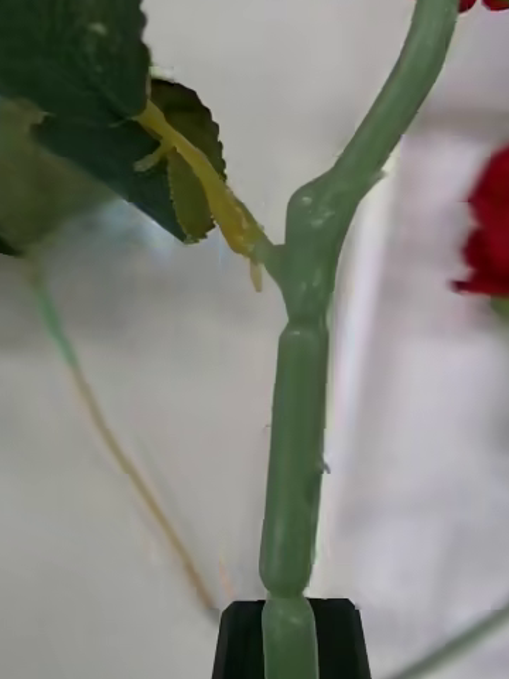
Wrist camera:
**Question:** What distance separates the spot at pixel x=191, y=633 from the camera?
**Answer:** 29.2cm

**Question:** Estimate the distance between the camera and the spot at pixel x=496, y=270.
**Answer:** 23.9cm

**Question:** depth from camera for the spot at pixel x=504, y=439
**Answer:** 27.0cm

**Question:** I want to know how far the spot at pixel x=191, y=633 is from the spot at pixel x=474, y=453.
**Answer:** 17.4cm

